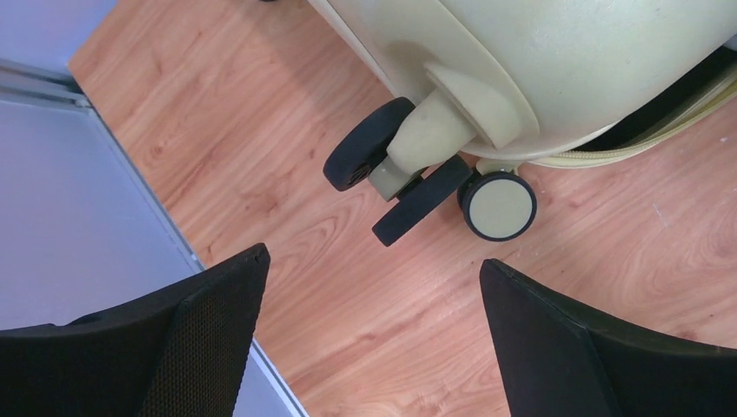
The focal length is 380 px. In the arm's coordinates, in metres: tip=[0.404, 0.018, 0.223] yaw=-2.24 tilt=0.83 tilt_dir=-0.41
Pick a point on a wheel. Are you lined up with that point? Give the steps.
Wheel: at (356, 156)
Where the gripper would land, going straight down: (436, 217)
Error right in the image ≈ -0.013 m
Error up in the image ≈ 0.041 m
Image right, in the arm's axes = (cos(yaw), sin(yaw)) = (cos(-2.24), sin(-2.24)) = (-0.620, -0.784)
Image up, in the arm's axes = (-sin(yaw), cos(yaw)) = (0.784, -0.620)
Move = error right · image right + error up · image up = -0.013 · (-0.620, -0.784) + 0.041 · (0.784, -0.620) = (0.040, -0.015) m
New position = tip + move = (0.404, 0.018) + (0.040, -0.015) = (0.444, 0.003) m
Length of the move = √(0.040² + (-0.015)²) = 0.043 m
Lined up (within 0.02 m)? 0.043 ≥ 0.02, so no
